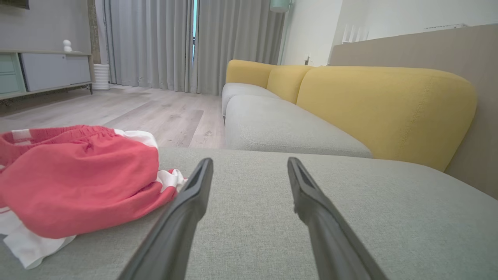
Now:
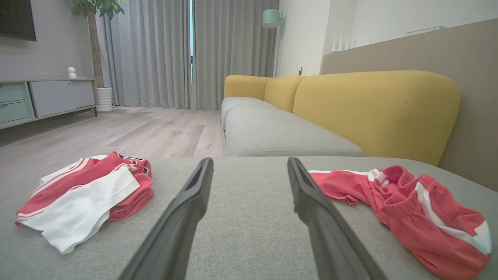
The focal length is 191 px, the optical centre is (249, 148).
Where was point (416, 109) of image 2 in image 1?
[431, 111]
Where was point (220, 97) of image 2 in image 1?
[221, 82]
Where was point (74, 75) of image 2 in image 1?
[69, 49]
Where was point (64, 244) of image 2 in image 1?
[31, 256]
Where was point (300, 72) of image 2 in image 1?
[306, 62]
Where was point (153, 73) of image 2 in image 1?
[153, 52]
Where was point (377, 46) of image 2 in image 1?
[391, 40]
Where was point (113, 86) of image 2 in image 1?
[111, 63]
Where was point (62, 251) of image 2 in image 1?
[27, 264]
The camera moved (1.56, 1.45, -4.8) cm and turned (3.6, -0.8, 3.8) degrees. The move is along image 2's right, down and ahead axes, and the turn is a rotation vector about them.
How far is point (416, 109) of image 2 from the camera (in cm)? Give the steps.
In image 1: (431, 111)
Lens distortion: too large to triangulate
Depth ≈ 70.6 cm
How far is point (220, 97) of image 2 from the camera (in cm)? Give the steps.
In image 1: (221, 82)
Lens distortion: small
Without the rotation = (221, 82) rotated by (-3.6, 0.8, -3.8) degrees = (220, 97)
Parallax in x = 220 − 220 = 0 px, too small to triangulate
Depth ≈ 380.5 cm
